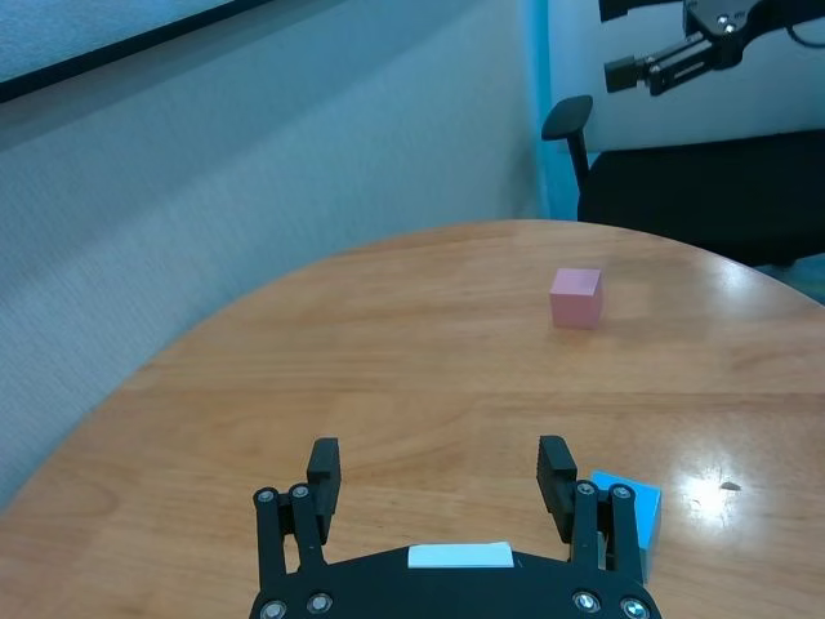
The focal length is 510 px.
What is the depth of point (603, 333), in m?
0.35
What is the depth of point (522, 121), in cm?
119.3
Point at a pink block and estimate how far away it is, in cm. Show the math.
Location: (576, 286)
Edge pixels: (576, 268), (576, 328)
Apparent size = 328 - 268 = 60 px
True size ≈ 4.2 cm
Distance from the camera = focal length × true size / apparent size = 510 × 4.2 / 60 = 35.7 cm
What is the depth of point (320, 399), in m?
0.38
